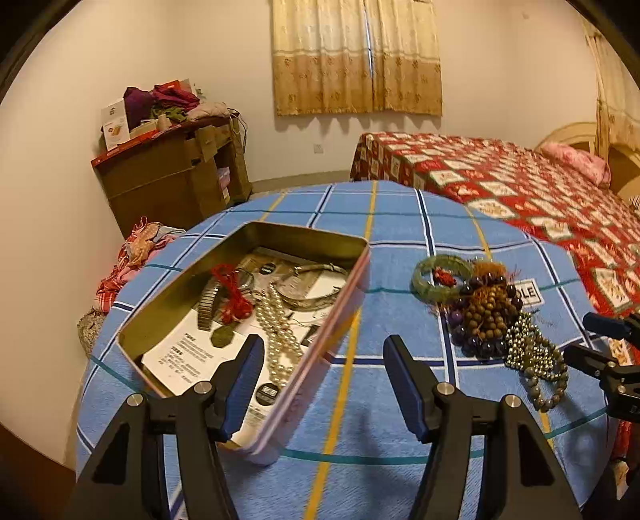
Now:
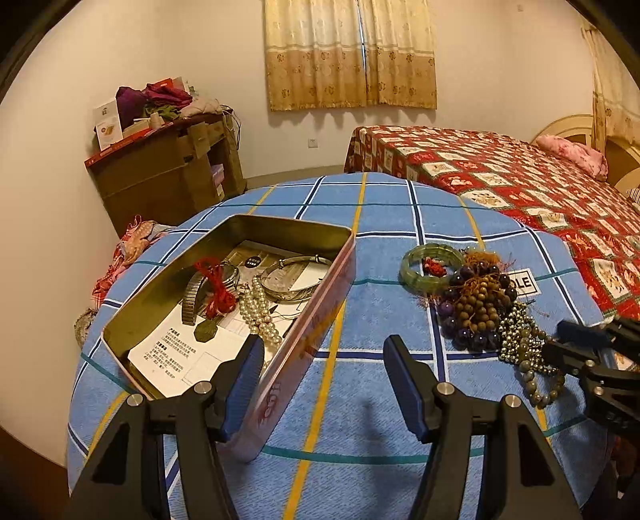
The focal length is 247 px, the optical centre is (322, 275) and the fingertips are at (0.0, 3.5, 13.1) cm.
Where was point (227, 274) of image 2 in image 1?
[242, 280]
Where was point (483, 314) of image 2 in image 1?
[491, 322]
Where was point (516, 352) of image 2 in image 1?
[521, 359]
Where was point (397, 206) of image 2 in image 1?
[407, 215]
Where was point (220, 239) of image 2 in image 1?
[235, 245]
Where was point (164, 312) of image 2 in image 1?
[178, 317]
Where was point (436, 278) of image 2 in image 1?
[447, 288]
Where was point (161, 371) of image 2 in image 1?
[177, 375]
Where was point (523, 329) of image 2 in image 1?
[528, 337]
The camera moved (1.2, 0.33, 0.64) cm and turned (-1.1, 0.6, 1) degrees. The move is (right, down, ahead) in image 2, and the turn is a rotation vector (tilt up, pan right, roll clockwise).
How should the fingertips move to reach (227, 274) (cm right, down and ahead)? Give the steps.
Same point in image 1: (242, 280)
Lens distortion: too large to triangulate
Estimated depth ≈ 23.6 cm
Right of the camera ≈ -9.6 cm
Down from the camera ≈ -0.2 cm
Offset = (right, down, depth) − fingertips = (-9.6, -0.2, 23.6) − (0.0, 3.5, 13.1) = (-9.6, -3.7, 10.5) cm
If I closed now, would that point be between the fingertips? no
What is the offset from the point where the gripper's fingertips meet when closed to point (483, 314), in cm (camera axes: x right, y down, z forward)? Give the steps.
Same point in image 1: (491, 322)
Lens distortion: too large to triangulate
Estimated depth ≈ 15.9 cm
Right of the camera ≈ 12.4 cm
Down from the camera ≈ 3.0 cm
Offset = (right, down, depth) − fingertips = (12.4, 3.0, 15.9) − (0.0, 3.5, 13.1) = (12.4, -0.5, 2.8) cm
If I closed now, would that point be between the fingertips? no
